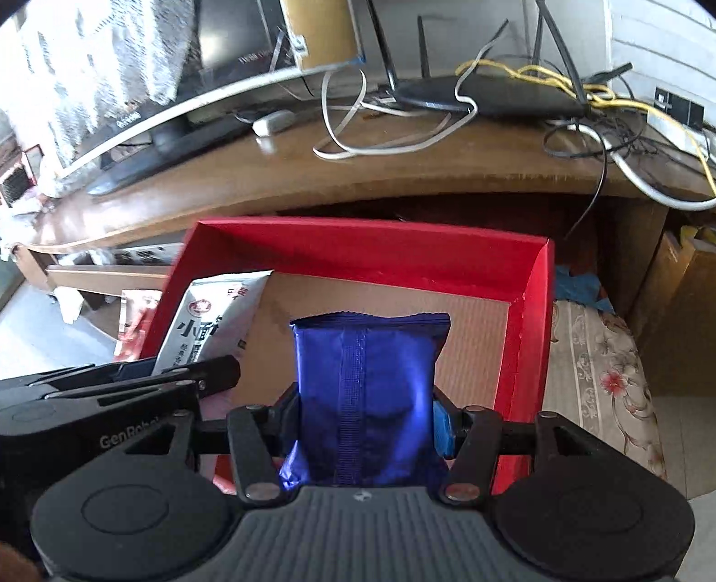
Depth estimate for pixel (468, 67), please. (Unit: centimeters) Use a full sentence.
The depth of pixel (468, 67) is 38.5cm.
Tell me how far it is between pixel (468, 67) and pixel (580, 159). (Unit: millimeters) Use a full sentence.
The direct distance between pixel (468, 67) and pixel (580, 159) works out to 258mm.
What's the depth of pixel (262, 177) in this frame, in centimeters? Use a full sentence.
From the viewpoint of this photo, pixel (262, 177) is 30.9cm away.
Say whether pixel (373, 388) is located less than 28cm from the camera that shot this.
yes
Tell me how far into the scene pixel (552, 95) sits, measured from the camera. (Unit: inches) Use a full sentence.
From the viewpoint of this photo, pixel (552, 95) is 12.0in away.
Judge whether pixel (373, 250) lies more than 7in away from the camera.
yes
